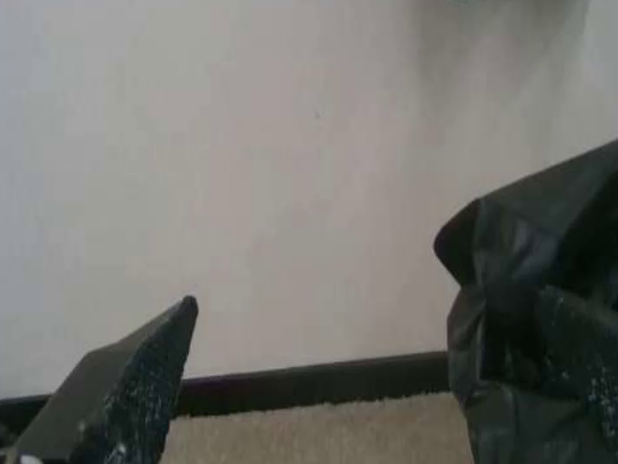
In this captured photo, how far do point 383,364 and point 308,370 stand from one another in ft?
0.38

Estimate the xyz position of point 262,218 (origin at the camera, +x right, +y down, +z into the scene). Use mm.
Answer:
(-62, -13, 583)

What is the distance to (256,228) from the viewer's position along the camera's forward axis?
58.7cm

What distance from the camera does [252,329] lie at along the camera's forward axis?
0.63 metres

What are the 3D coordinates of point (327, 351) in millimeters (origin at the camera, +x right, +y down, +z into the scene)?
(29, 136, 634)

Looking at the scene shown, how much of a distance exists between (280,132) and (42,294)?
1.317 ft

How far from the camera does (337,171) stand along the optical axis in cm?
55.9

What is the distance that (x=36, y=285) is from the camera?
63.1 cm

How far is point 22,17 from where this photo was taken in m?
0.53

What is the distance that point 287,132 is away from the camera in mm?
548

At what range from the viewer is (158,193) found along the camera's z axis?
1.903ft

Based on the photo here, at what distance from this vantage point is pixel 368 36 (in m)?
0.51

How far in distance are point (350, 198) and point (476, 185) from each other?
0.17m

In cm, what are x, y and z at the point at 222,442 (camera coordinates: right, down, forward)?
(-12.6, 23.3, 61.5)

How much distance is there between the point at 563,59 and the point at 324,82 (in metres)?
0.29

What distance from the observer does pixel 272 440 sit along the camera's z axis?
1.994 feet

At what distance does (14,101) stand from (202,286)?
0.29 m

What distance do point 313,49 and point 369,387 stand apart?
37.3 cm
